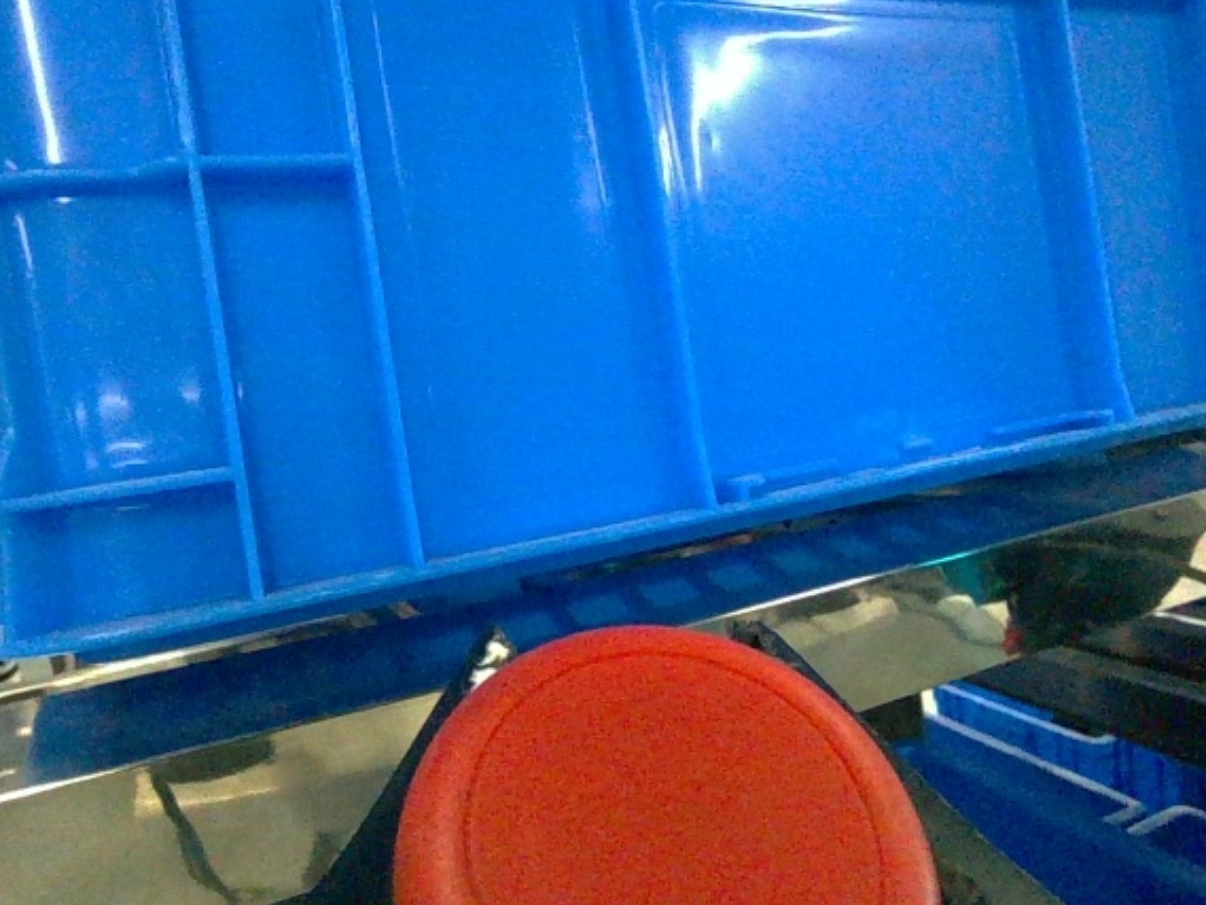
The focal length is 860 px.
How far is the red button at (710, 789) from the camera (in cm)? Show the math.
Real span ≈ 3.8 cm
Opposite edges: (412, 789), (901, 789)
Span in the image = 901 − 412 = 489 px
Distance = focal length × real span ÷ span in the image = 860 × 3.8 ÷ 489 = 6.7 cm
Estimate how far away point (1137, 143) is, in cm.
21.4
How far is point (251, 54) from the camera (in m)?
0.13
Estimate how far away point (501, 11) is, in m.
0.14
